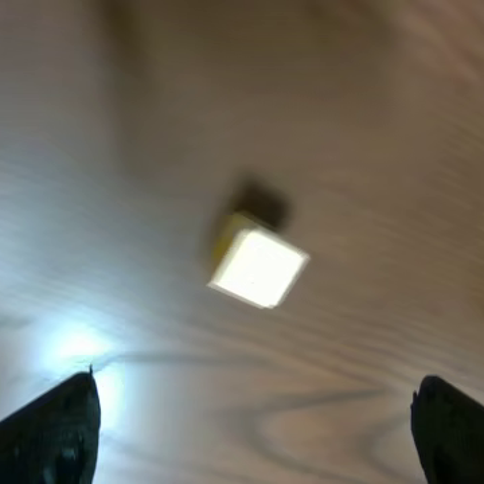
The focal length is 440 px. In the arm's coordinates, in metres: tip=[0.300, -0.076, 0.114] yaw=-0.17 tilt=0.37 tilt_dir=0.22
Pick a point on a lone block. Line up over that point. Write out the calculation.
Lone block: at (260, 264)
Spot straight below the gripper: (165, 235)
Offset right in the picture ≈ 0.037 m
Offset up in the picture ≈ -0.008 m
Picture right, in the arm's axes = (cos(yaw), sin(yaw)) = (cos(-0.17), sin(-0.17)) = (0.986, -0.169)
Picture up, in the arm's axes = (-sin(yaw), cos(yaw)) = (0.169, 0.986)
Move = offset right · picture right + offset up · picture up = 0.037 · (0.986, -0.169) + (-0.008) · (0.169, 0.986) = (0.035, -0.014) m
Goal = tip + move = (0.300, -0.076) + (0.035, -0.014) = (0.335, -0.090) m
Length of the move = √(0.035² + (-0.014)²) = 0.038 m
Lined up before moving (within 0.02 m)? 0.038 ≥ 0.02, so no
